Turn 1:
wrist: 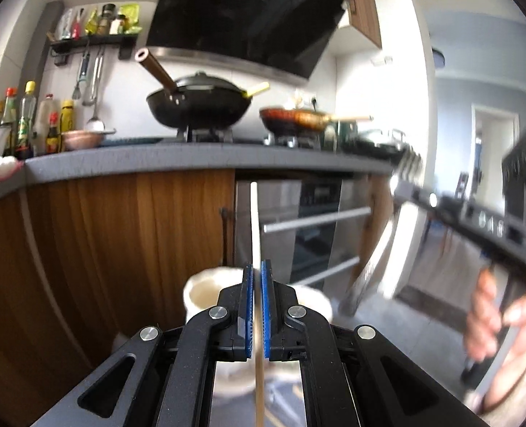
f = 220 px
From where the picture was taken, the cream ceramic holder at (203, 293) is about 22cm away.
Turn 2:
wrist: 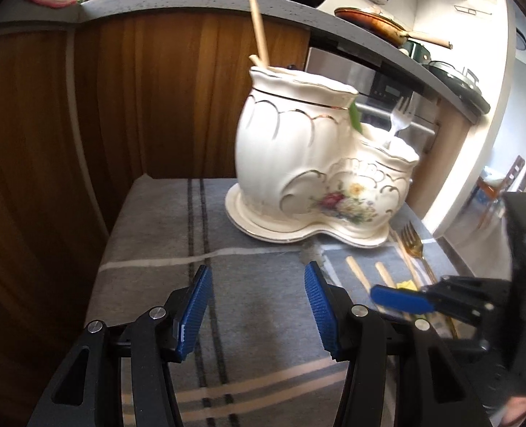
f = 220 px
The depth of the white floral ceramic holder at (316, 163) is 15cm.
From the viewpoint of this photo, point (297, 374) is 13cm away.
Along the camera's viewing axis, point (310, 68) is 40cm out.
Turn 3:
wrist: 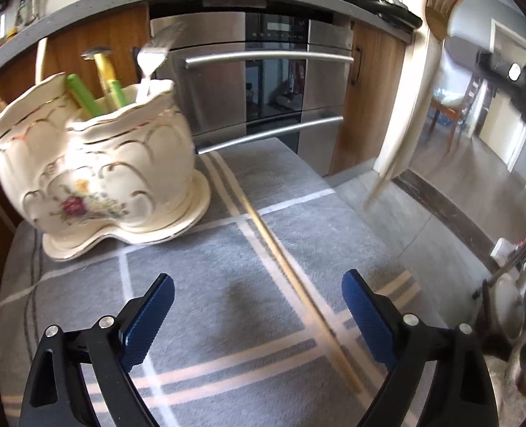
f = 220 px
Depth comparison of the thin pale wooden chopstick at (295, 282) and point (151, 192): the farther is the thin pale wooden chopstick at (295, 282).
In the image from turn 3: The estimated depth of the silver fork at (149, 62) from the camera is 13cm.
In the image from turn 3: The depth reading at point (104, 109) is 12cm.
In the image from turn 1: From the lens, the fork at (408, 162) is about 85cm away.
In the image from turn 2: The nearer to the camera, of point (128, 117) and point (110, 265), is point (110, 265).
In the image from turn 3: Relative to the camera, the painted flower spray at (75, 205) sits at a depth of 12cm.
